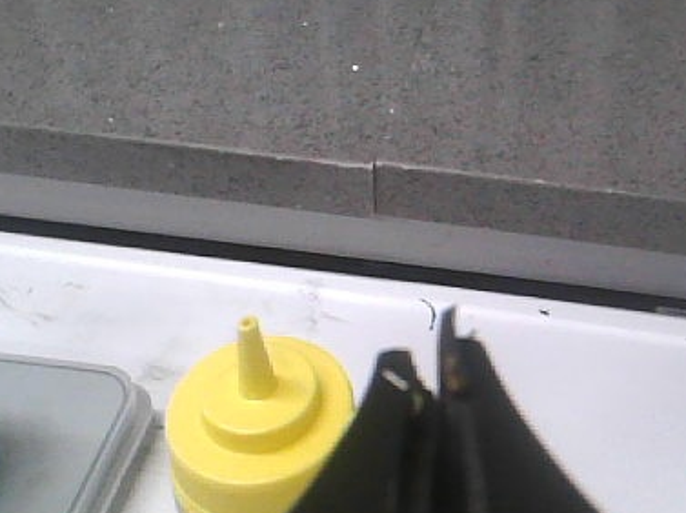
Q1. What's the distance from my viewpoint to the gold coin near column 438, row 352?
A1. I can't answer that: there isn't a gold coin in the photo.

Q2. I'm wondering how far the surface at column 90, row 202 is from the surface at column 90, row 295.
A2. roughly 63 millimetres

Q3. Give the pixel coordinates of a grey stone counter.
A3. column 570, row 30

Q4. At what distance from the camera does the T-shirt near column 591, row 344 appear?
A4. I can't tell, because I don't see any T-shirt.

